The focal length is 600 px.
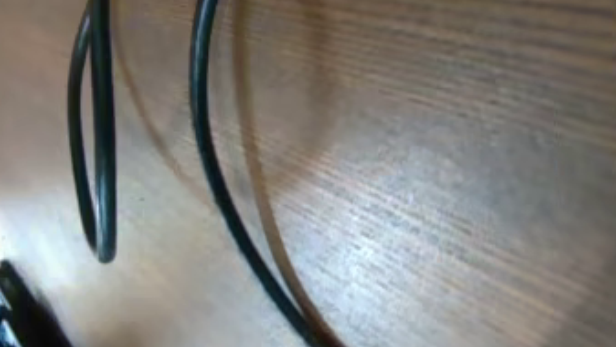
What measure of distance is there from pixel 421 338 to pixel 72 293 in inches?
13.30

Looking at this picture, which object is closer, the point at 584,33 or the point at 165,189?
the point at 584,33

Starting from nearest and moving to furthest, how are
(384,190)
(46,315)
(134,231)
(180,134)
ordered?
1. (384,190)
2. (180,134)
3. (134,231)
4. (46,315)

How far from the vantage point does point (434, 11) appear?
11.8 cm

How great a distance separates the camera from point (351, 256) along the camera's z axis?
0.516 feet

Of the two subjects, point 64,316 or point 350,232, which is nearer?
point 350,232

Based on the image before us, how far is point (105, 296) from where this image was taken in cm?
35.2

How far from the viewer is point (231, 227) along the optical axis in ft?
0.65

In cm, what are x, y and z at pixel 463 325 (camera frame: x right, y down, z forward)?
(3.5, 3.4, 13.1)

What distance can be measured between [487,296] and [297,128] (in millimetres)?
68

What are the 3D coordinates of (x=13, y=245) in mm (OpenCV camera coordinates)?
(-276, 68, 557)

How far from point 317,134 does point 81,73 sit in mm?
167

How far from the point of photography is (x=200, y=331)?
25.2cm

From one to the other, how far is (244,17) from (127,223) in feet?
0.51

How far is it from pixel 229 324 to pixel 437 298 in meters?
0.11

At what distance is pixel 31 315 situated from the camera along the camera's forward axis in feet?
1.79

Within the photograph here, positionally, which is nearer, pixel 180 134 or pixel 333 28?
pixel 333 28

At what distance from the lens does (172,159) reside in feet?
0.76

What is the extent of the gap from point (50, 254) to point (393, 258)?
0.37m

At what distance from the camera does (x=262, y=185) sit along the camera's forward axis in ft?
0.60

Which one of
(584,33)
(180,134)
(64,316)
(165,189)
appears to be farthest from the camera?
(64,316)

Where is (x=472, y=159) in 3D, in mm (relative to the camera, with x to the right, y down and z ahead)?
(33, -3, 119)

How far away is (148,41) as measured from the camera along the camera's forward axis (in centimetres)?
22.3
